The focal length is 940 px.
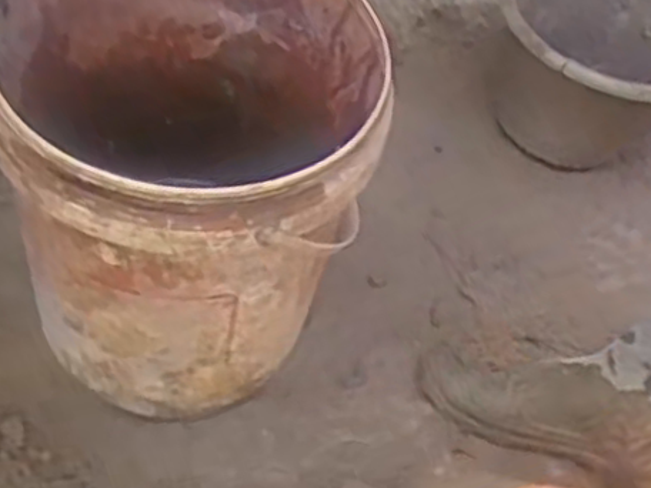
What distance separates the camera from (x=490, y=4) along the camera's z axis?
126.6 cm

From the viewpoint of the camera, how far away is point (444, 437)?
0.922m

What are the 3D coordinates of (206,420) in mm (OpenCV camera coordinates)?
(-114, 169, 895)

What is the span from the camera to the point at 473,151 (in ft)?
3.842

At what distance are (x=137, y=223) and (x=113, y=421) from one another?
0.324 m

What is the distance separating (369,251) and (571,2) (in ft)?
1.449

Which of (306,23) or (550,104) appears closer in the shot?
(306,23)

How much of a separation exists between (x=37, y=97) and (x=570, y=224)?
0.633m

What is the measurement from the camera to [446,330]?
100.3cm

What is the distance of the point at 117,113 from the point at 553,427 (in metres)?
0.507

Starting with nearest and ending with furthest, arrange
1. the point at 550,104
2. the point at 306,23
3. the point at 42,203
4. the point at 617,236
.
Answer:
1. the point at 42,203
2. the point at 306,23
3. the point at 617,236
4. the point at 550,104

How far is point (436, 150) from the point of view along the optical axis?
1156 mm

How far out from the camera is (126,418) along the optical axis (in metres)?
0.884

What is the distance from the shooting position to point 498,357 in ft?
3.051

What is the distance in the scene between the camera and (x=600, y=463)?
900 millimetres

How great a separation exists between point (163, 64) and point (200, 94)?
4.8 centimetres

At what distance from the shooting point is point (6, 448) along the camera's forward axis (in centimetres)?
84.9

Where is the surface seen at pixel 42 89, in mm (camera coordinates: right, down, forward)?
(-246, -134, 802)

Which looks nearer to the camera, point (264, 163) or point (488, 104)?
point (264, 163)

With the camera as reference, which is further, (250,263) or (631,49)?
(631,49)

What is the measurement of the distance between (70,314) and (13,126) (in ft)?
0.712

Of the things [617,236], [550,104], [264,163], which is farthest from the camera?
[550,104]

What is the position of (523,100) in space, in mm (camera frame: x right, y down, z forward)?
(254, -185, 1222)
